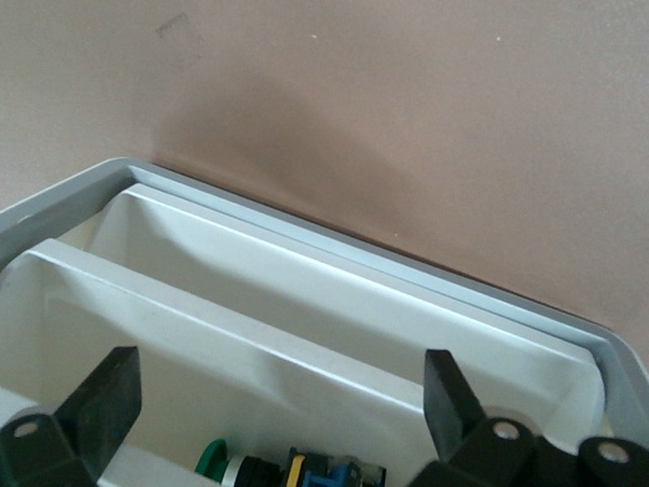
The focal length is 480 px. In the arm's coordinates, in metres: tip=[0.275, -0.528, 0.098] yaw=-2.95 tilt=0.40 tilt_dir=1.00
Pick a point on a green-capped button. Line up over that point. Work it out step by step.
Green-capped button: pixel (238, 465)
Where the gripper would land: (297, 345)
Gap right in the picture: about -0.025 m
Gap up in the picture: about -0.060 m
Picture right, in the arm's axes = (cos(yaw), sin(yaw)) = (cos(-2.95), sin(-2.95)) = (-0.982, -0.190)
Picture up, in the arm's axes = (-sin(yaw), cos(yaw)) = (0.190, -0.982)
Move = gap right * picture right + gap up * picture up = -0.025 * (-0.982, -0.190) + (-0.060) * (0.190, -0.982) = (0.013, 0.064) m
Goal = tip + move = (0.275, -0.528) + (0.013, 0.064) = (0.288, -0.464) m
Distance to move = sqrt(0.013^2 + 0.064^2) = 0.065 m
Already lined up (within 0.02 m)? 0.065 >= 0.02, so no
